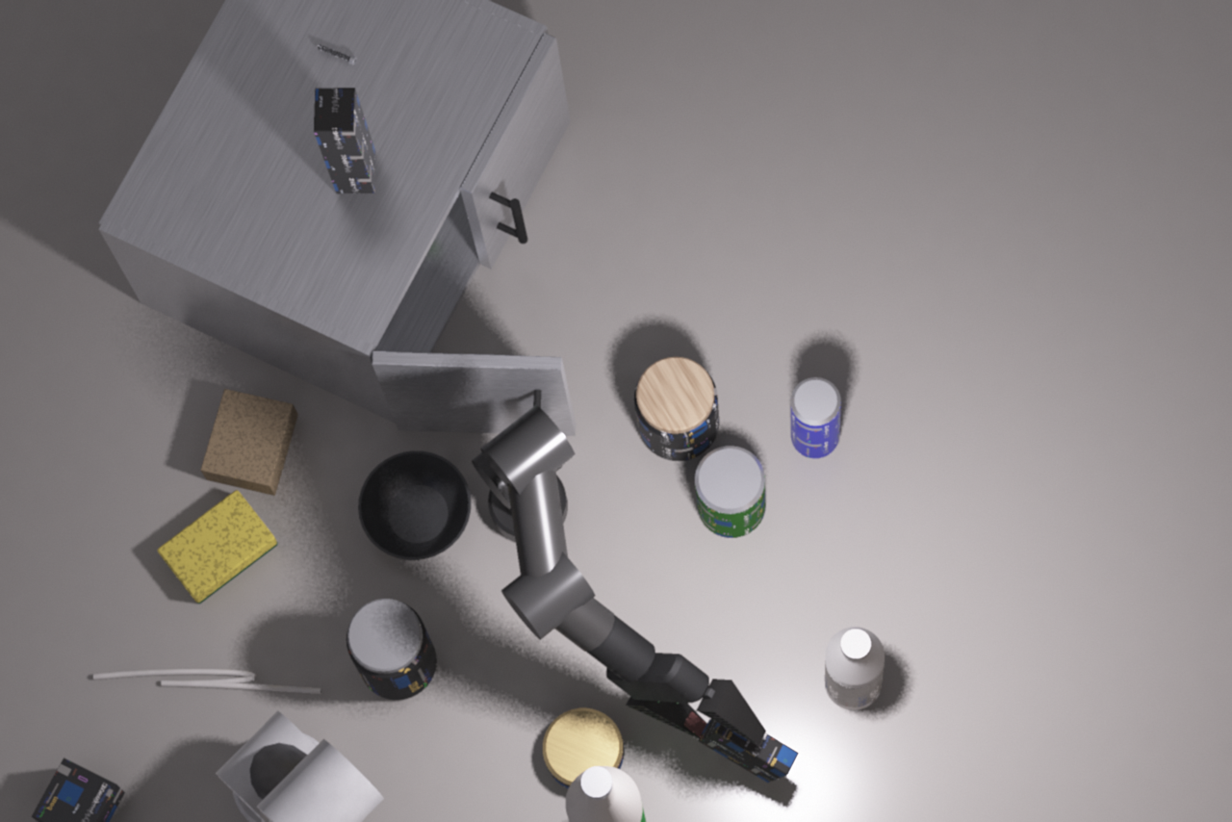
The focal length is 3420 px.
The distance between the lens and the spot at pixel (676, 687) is 11.3 ft.
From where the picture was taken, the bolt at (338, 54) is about 11.9 ft away.
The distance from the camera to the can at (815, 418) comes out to 11.8 ft.
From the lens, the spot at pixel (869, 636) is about 11.5 ft away.
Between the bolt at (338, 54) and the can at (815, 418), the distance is 2.1 ft.
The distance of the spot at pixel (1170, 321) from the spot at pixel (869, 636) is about 1.7 ft.
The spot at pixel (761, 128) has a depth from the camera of 12.6 ft.
